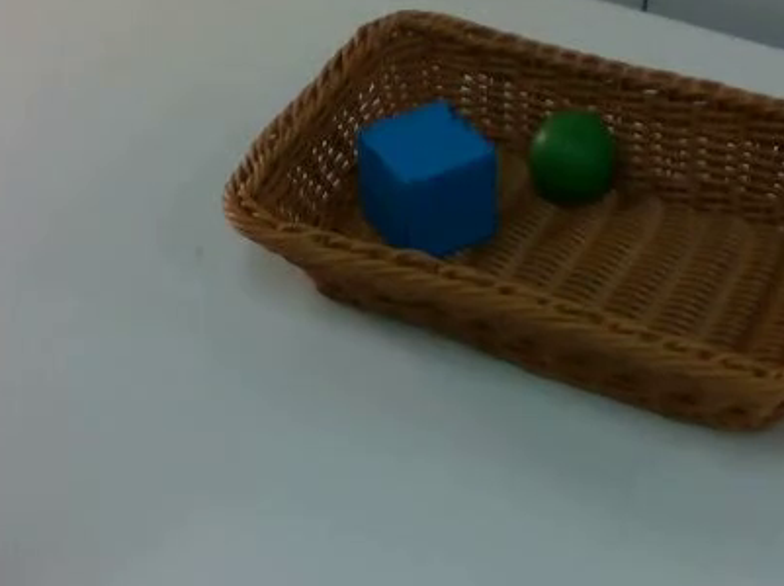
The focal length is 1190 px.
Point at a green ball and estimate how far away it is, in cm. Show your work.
Location: (571, 147)
Edge pixels: (573, 112), (573, 204)
Apparent span = 204 - 112 = 92 px
Physical span ≈ 4.4 cm
Distance = focal length × physical span / apparent span = 1190 × 4.4 / 92 = 56.9 cm
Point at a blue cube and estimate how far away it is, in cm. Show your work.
Location: (425, 167)
Edge pixels: (360, 178), (495, 178)
Apparent span = 495 - 360 = 135 px
Physical span ≈ 6.4 cm
Distance = focal length × physical span / apparent span = 1190 × 6.4 / 135 = 56.4 cm
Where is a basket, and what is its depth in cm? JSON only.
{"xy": [710, 295], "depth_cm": 56.3}
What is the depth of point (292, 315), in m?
0.574
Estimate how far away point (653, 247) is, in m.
0.588
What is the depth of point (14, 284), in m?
0.590
